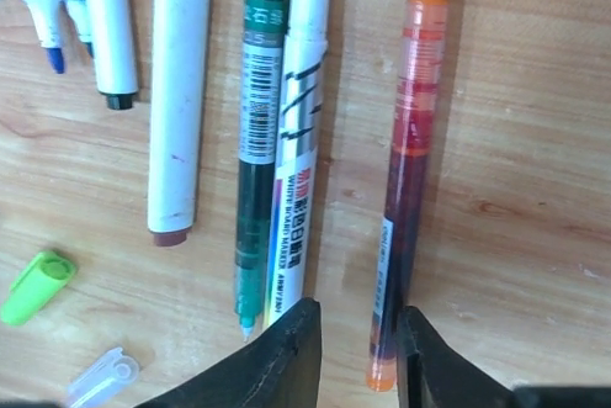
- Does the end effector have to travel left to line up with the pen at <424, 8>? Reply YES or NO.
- NO
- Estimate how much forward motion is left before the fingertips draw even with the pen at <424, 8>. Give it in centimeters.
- Estimated 3.0 cm.
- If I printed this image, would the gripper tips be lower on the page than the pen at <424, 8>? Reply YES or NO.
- YES.
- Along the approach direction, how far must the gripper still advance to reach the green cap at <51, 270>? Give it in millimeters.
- 29 mm forward.
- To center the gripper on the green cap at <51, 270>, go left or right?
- Confirmed: left.
